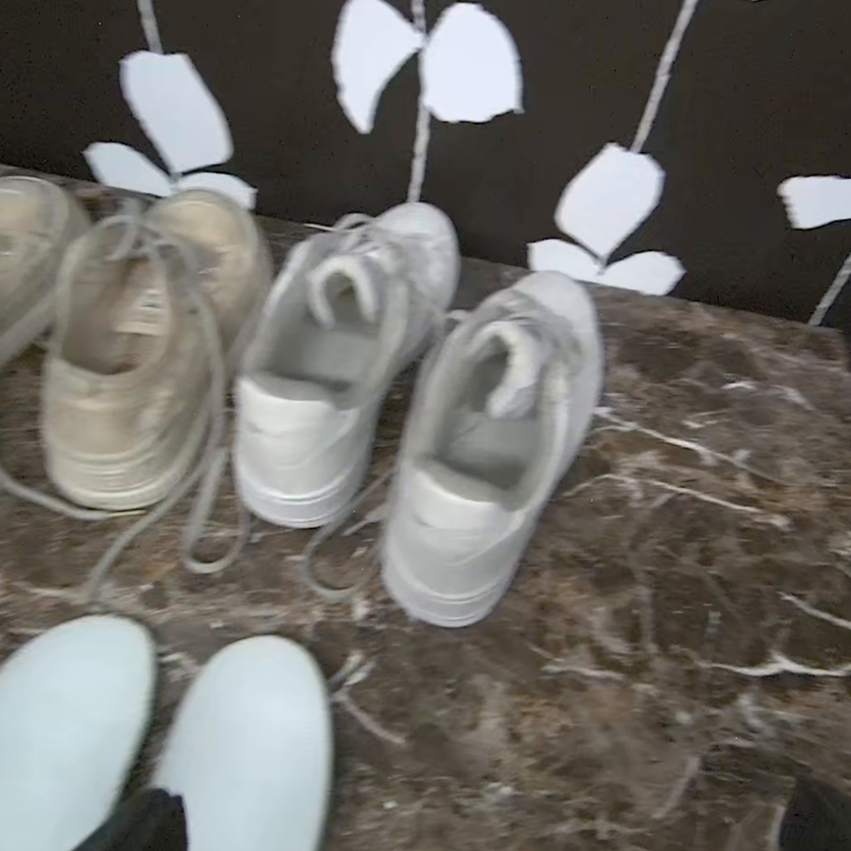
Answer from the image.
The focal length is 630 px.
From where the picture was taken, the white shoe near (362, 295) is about 354 mm away.
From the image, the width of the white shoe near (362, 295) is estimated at 83 mm.
